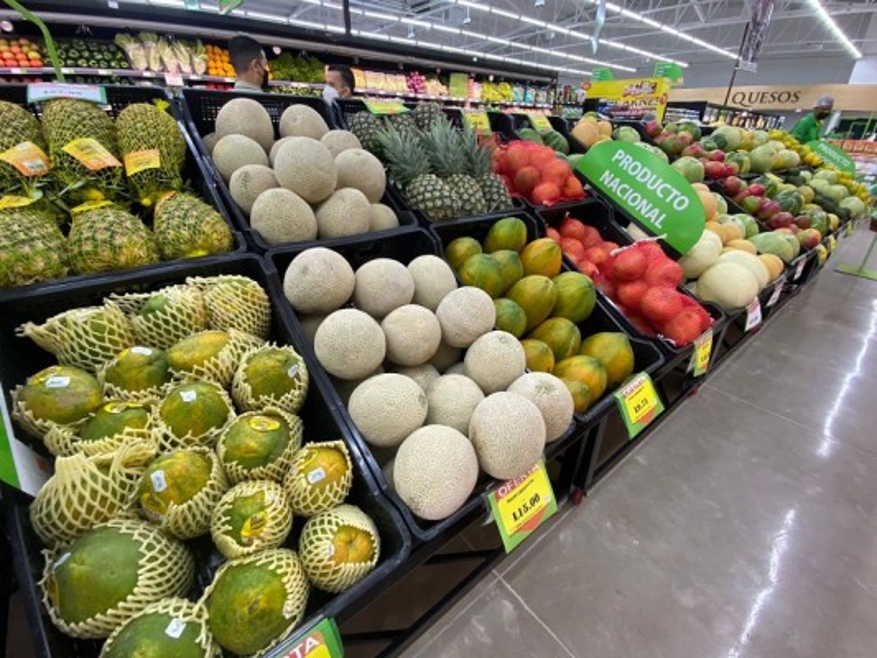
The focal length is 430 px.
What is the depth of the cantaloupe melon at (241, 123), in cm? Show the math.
Opposite edges: (215, 118), (275, 134)
Real size ~ 20.9 cm
Size in pixels = sqrt((275 - 215)**2 + (134 - 118)**2) = 62 px
Distance from the camera = focal length * real size / size in pixels = 430 * 20.9 / 62 = 145.0 cm
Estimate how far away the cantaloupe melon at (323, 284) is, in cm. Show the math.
Opposite edges: (282, 280), (355, 280)
Real size ~ 18.1 cm
Size in pixels = 355 - 282 = 73 px
Distance from the camera = focal length * real size / size in pixels = 430 * 18.1 / 73 = 106.6 cm
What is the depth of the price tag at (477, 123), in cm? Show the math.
Opposite edges: (464, 123), (490, 123)
Real size ~ 14.1 cm
Size in pixels = 490 - 464 = 26 px
Distance from the camera = focal length * real size / size in pixels = 430 * 14.1 / 26 = 233.2 cm
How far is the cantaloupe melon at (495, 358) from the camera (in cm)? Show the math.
Opposite edges: (474, 381), (517, 339)
Real size ~ 15.3 cm
Size in pixels = sqrt((517 - 474)**2 + (381 - 339)**2) = 60 px
Distance from the camera = focal length * real size / size in pixels = 430 * 15.3 / 60 = 109.7 cm
